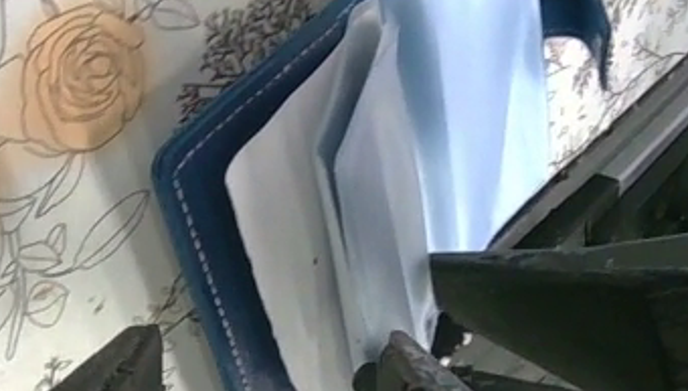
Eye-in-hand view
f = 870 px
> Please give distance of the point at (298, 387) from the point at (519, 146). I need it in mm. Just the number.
110
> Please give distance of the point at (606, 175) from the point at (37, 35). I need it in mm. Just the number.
286
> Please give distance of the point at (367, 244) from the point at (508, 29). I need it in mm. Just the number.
79
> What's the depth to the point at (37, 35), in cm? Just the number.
14.1
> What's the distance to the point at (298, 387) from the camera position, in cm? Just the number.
19.9
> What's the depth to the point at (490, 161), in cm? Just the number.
25.2
